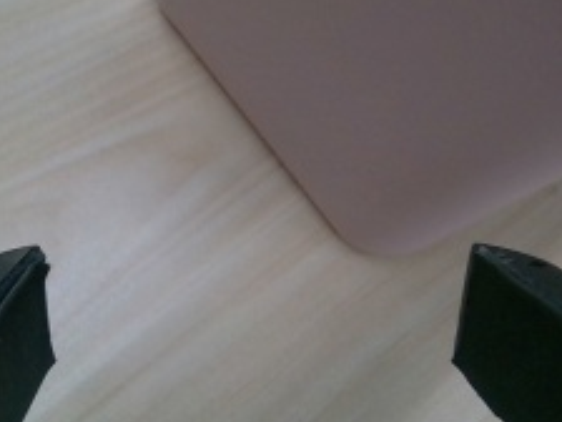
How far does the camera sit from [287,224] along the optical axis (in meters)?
0.203

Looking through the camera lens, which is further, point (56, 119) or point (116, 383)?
point (56, 119)

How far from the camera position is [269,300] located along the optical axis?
7.49 inches

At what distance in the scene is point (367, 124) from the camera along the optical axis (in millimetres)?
164

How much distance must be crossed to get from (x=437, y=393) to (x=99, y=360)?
4.65 inches

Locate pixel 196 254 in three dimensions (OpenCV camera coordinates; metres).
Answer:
(-0.030, 0.015, 0.188)

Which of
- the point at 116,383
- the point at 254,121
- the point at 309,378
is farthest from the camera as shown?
the point at 254,121

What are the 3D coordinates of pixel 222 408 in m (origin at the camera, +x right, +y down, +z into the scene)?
(-0.019, 0.064, 0.172)

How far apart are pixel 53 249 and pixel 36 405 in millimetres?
50

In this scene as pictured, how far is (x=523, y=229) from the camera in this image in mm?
236

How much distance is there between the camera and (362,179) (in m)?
0.179

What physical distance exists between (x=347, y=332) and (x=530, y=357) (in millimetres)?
115

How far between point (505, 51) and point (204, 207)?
10.8 centimetres

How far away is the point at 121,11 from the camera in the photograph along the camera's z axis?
0.696 feet

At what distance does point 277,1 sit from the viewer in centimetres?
16.4

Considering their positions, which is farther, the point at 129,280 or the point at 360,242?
the point at 360,242

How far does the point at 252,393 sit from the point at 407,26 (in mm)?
118

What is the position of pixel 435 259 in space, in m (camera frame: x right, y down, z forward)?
(0.058, 0.019, 0.217)

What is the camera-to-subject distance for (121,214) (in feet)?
0.602

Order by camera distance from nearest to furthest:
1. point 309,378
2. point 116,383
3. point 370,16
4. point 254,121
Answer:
point 370,16 < point 116,383 < point 309,378 < point 254,121

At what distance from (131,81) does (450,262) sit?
0.140 meters

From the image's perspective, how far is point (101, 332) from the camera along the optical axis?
16.8 cm

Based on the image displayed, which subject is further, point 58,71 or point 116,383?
point 58,71
